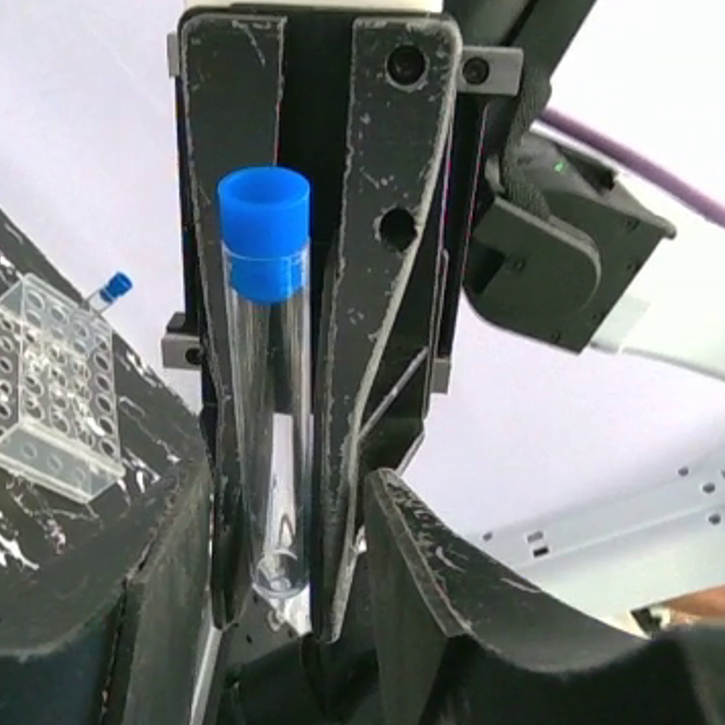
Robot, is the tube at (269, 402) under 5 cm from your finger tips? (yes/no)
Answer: Yes.
